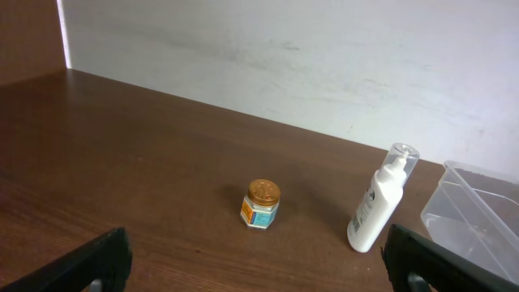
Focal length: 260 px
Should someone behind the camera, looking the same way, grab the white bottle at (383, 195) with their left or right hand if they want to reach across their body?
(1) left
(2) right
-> (1) left
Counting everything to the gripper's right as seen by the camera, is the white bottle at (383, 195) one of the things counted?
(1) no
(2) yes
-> (2) yes
